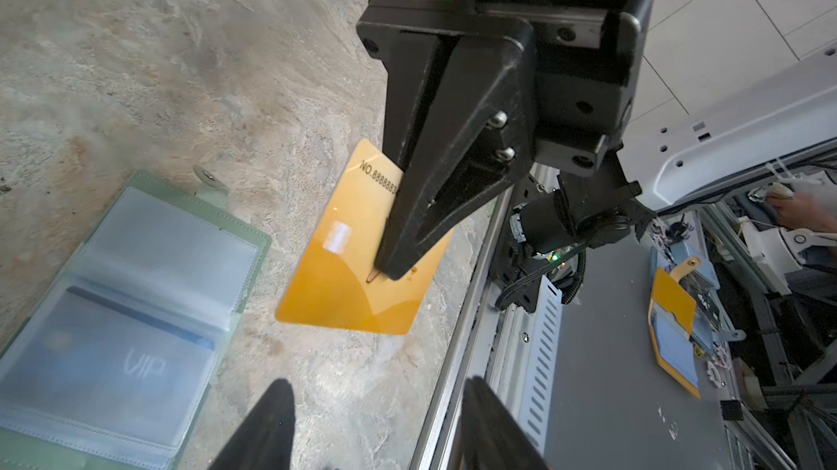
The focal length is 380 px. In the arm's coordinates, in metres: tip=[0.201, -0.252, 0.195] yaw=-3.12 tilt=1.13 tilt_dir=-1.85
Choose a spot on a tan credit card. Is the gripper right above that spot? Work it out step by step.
Tan credit card: pixel (334, 296)
Going straight down, the gripper lands at: (202, 429)
Offset right in the image ≈ -0.002 m
Offset up in the image ≈ 0.028 m
Image right, in the arm's axes = (cos(yaw), sin(yaw)) = (cos(-3.12), sin(-3.12)) = (-1.000, -0.022)
Image up, in the arm's axes = (-sin(yaw), cos(yaw)) = (0.022, -1.000)
Move = offset right × image right + offset up × image up = -0.002 × (-1.000, -0.022) + 0.028 × (0.022, -1.000) = (0.003, -0.028) m
New position = tip + move = (0.201, -0.252) + (0.003, -0.028) = (0.204, -0.280) m
Distance to move = √(0.003² + (-0.028)²) = 0.028 m
Lined up (within 0.02 m)? 0.028 ≥ 0.02, so no
